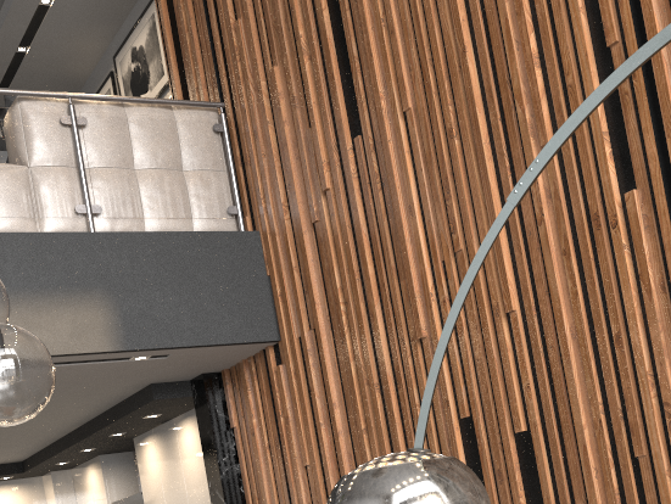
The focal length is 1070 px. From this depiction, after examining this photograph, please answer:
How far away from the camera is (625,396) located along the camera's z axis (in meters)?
3.60

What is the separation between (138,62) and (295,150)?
3420mm

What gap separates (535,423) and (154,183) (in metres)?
2.64

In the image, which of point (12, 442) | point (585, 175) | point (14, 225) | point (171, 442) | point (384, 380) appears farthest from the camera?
point (12, 442)

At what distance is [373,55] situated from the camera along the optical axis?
489 centimetres

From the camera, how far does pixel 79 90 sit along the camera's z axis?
9.86 metres

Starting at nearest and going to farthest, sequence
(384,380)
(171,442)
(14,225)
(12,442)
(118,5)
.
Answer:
1. (384,380)
2. (14,225)
3. (171,442)
4. (12,442)
5. (118,5)

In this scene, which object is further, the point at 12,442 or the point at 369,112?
the point at 12,442

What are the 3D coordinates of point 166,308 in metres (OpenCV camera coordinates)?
(-0.86, 0.29, 5.49)

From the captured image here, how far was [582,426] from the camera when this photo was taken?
148 inches

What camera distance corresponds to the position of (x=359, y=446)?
509 centimetres

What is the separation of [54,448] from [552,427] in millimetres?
5295

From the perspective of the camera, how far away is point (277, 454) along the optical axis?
230 inches

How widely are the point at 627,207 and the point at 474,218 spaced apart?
85 cm

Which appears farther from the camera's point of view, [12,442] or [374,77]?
[12,442]

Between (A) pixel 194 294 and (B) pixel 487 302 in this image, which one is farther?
(A) pixel 194 294

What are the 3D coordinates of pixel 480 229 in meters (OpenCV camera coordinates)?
(0.57, -0.08, 4.27)

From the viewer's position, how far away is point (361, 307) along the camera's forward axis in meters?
5.03

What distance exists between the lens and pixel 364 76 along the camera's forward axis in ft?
16.4

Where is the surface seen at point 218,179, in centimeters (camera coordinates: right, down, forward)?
(-63, -37, 596)

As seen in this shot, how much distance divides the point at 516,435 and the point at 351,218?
148cm

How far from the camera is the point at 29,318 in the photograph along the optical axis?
5.13m

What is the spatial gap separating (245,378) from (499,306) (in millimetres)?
2294
